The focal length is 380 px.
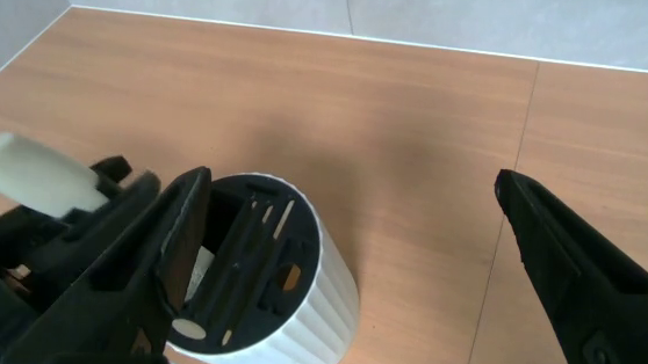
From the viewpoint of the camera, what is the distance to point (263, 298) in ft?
0.88

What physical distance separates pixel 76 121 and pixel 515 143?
0.80m

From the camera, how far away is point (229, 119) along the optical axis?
672 millimetres

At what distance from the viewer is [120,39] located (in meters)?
0.90

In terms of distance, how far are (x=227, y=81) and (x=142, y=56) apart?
0.26m

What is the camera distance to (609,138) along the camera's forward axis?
51.1cm

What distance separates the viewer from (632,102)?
536mm

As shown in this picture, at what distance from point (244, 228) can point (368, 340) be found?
218 millimetres

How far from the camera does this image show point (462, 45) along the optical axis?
0.64 meters

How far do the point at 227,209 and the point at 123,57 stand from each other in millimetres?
722

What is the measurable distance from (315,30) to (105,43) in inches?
20.76

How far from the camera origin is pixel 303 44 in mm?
751

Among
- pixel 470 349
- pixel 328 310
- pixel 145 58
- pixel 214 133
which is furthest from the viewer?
pixel 145 58

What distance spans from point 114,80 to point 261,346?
2.518ft

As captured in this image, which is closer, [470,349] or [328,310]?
[328,310]

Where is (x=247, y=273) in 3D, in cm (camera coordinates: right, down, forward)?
(-5.6, 6.7, 28.0)

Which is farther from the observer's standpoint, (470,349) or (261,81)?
(261,81)

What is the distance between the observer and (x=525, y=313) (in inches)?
16.13

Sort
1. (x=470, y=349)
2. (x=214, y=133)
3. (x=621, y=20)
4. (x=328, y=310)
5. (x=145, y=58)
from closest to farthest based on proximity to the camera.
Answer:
(x=328, y=310)
(x=470, y=349)
(x=621, y=20)
(x=214, y=133)
(x=145, y=58)

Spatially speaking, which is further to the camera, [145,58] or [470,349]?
[145,58]

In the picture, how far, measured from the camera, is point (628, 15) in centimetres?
50.5

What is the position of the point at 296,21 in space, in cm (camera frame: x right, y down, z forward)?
(-5.3, -30.9, 73.8)

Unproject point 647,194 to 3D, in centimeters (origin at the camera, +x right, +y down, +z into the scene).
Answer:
(39.3, 1.5, 45.8)
